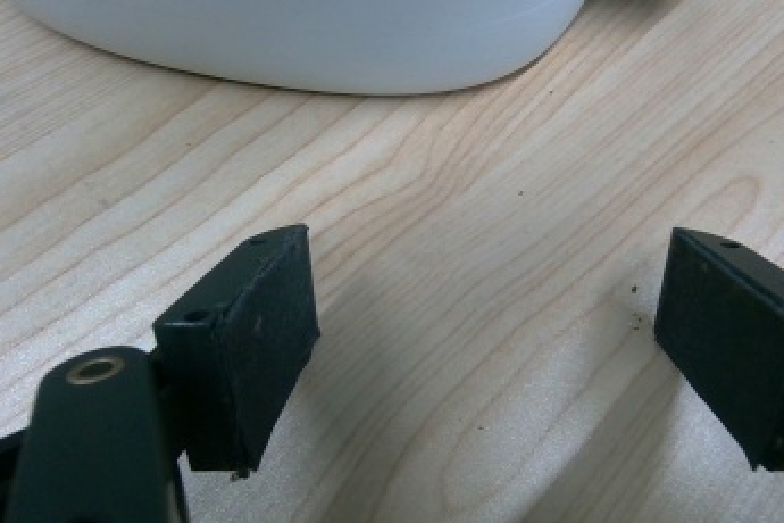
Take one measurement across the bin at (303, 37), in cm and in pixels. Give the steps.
Actual span ≈ 12.4 cm
Edges: (94, 47), (551, 47)
Span in pixels = 551 − 94 = 457 px
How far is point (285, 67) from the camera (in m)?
0.123
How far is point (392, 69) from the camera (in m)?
0.121
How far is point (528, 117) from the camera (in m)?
0.129
